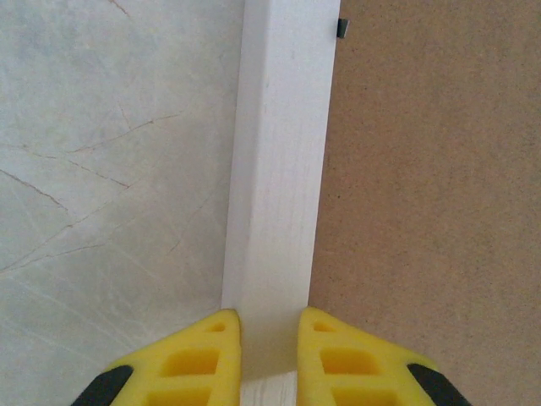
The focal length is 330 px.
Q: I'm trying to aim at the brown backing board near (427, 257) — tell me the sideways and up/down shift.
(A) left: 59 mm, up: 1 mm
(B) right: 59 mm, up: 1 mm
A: B
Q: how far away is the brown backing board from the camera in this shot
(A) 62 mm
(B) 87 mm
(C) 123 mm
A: C
